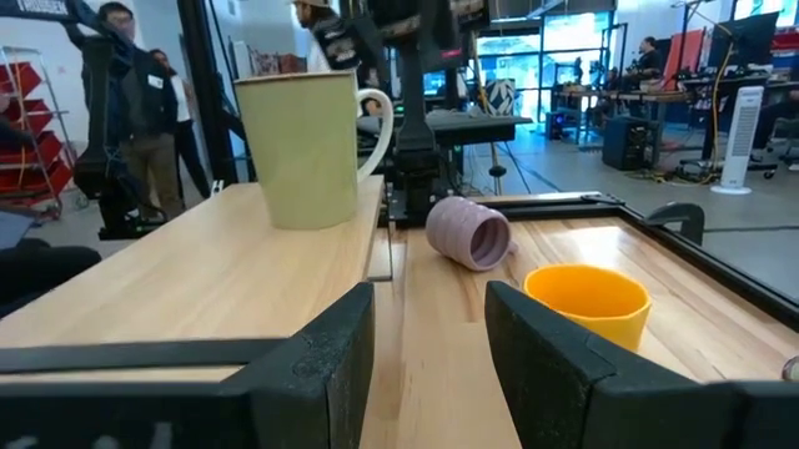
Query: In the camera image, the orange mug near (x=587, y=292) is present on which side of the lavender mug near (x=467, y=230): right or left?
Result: Right.
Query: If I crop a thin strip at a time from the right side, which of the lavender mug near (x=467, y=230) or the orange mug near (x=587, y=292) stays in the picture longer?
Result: The lavender mug.
